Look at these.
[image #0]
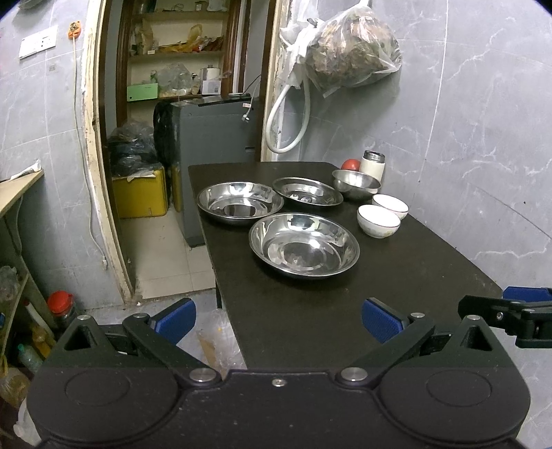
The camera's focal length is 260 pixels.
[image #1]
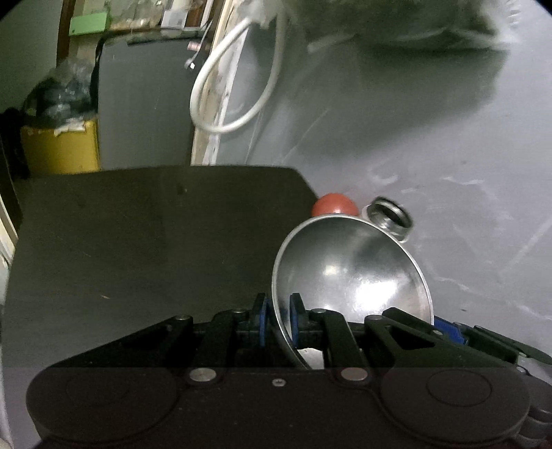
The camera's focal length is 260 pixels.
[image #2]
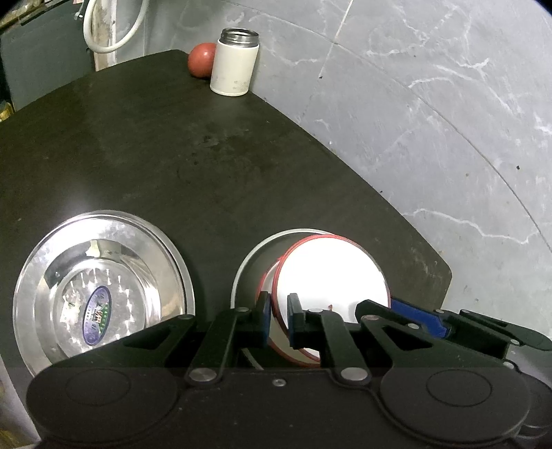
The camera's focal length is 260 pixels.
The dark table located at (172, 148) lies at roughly 29 cm from the camera.
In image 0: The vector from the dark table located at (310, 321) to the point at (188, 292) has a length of 115 cm.
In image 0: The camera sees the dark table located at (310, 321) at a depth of 29 cm.
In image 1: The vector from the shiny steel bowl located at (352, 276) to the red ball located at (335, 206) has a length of 16 cm.
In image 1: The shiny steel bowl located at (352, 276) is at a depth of 20 cm.
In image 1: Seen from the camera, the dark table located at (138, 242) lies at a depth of 27 cm.
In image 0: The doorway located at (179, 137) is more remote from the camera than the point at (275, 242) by 80 cm.
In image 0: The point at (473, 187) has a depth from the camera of 42 cm.
